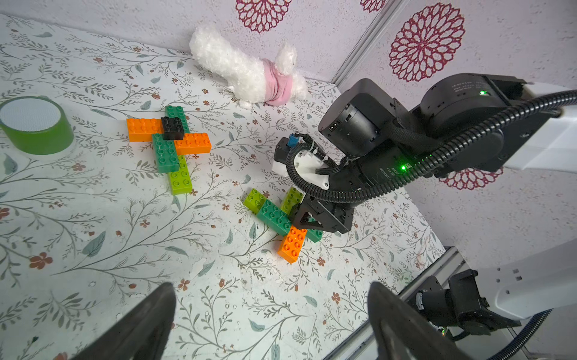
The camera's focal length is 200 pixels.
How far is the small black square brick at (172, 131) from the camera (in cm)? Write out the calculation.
Physical span: about 3.7 cm
Opposite edges: (172, 118), (173, 140)
Span in pixels = sqrt((173 - 172)^2 + (140 - 118)^2) = 22 px
Depth = focal length * physical span / span in pixels = 200 * 3.7 / 22 = 33.6 cm
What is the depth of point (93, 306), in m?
0.239
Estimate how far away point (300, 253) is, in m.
0.391
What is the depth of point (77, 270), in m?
0.248
